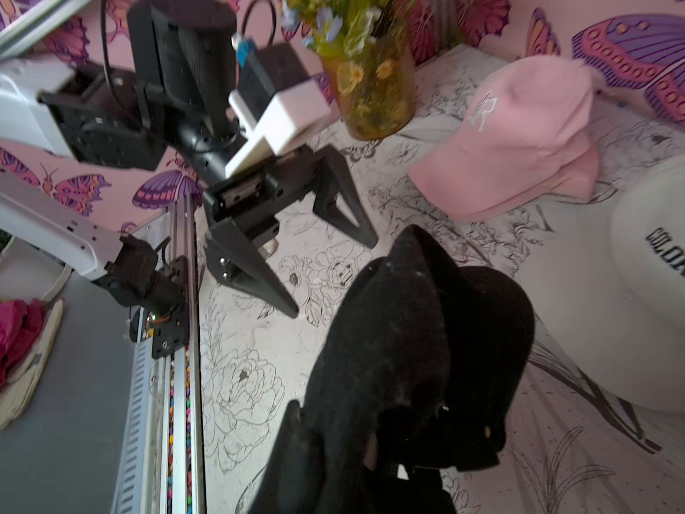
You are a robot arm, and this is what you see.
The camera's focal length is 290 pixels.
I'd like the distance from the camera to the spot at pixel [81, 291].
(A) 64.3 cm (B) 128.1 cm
A
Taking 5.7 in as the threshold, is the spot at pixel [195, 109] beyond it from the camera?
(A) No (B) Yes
B
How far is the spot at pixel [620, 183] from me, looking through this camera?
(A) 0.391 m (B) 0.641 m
A
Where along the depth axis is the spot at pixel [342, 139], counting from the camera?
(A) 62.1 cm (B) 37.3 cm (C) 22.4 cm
A
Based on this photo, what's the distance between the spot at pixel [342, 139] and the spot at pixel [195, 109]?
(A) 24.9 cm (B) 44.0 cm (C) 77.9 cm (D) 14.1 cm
B
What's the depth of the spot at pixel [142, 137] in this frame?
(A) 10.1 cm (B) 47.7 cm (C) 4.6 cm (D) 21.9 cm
D
